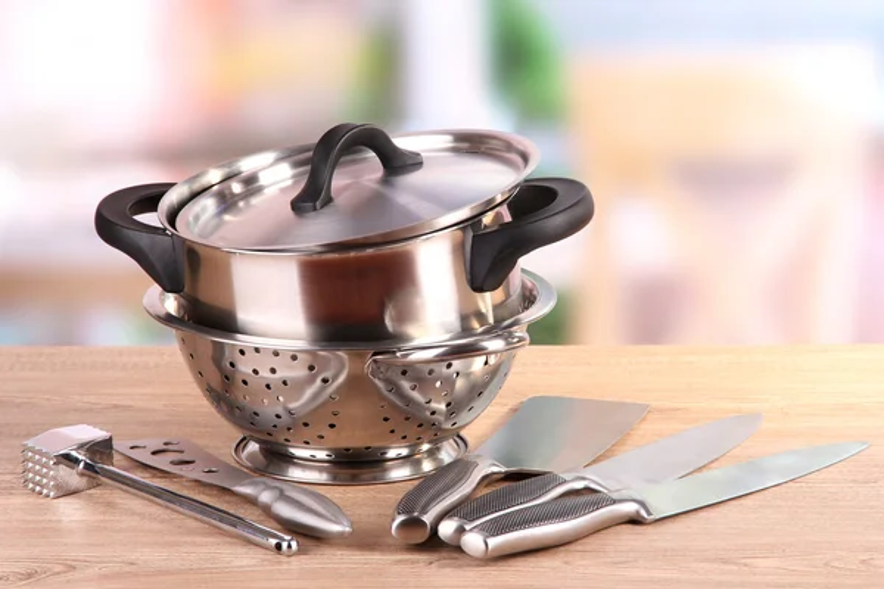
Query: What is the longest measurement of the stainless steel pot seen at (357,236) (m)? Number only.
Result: 0.286
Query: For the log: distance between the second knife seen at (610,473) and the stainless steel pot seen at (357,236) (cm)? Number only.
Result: 22.3
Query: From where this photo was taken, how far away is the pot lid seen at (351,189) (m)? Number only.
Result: 1.191
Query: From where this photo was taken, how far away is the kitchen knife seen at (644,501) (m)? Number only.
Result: 1.149
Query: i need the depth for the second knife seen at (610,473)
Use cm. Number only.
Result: 119.2
